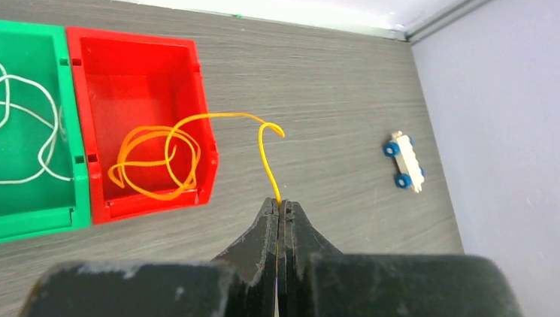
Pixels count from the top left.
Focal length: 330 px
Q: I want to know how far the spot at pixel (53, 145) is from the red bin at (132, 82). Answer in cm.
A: 11.6 centimetres
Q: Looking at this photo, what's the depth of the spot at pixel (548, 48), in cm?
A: 57.0 centimetres
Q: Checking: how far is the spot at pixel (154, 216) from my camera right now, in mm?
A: 377 millimetres
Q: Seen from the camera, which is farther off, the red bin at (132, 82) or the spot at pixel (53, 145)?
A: the red bin at (132, 82)
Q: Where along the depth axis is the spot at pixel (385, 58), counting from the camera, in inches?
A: 26.8 inches
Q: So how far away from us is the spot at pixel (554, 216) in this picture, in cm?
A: 58.4 centimetres
